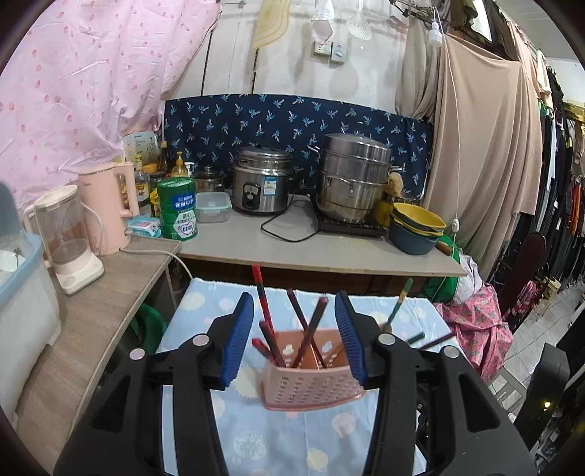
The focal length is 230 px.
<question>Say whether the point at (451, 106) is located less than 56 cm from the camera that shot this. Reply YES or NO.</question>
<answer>NO.</answer>
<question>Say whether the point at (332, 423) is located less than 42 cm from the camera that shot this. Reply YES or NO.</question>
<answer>YES.</answer>
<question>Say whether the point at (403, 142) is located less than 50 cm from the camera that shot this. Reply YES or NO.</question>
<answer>NO.</answer>
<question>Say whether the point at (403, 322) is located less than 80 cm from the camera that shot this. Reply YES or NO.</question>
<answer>YES.</answer>
